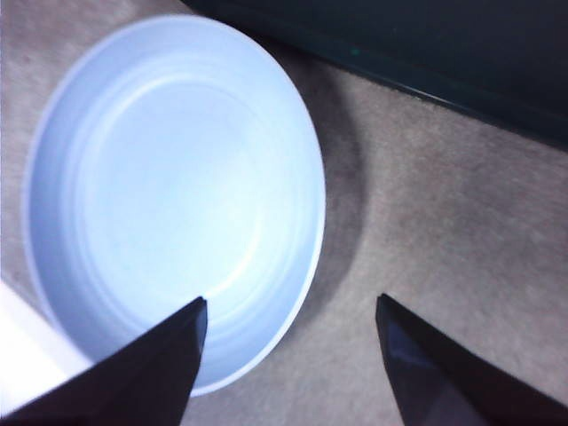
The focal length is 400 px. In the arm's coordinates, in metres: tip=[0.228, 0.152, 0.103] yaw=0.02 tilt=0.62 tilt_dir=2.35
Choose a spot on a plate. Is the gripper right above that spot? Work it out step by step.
Plate: at (174, 191)
Spot straight below the gripper: (364, 283)
Error right in the picture: about -0.115 m
Error up in the picture: about 0.048 m
Picture right, in the arm's axes = (cos(yaw), sin(yaw)) = (cos(0.02), sin(0.02)) = (1.000, 0.020)
Picture up, in the arm's axes = (-sin(yaw), cos(yaw)) = (-0.020, 1.000)
Move = error right * picture right + error up * picture up = -0.115 * (1.000, 0.020) + 0.048 * (-0.020, 1.000) = (-0.116, 0.046) m
Goal = tip + move = (0.228, 0.152) + (-0.116, 0.046) = (0.112, 0.198) m
Length of the move = sqrt((-0.116)^2 + 0.046^2) = 0.125 m
Lined up (within 0.02 m)? 0.125 >= 0.02, so no
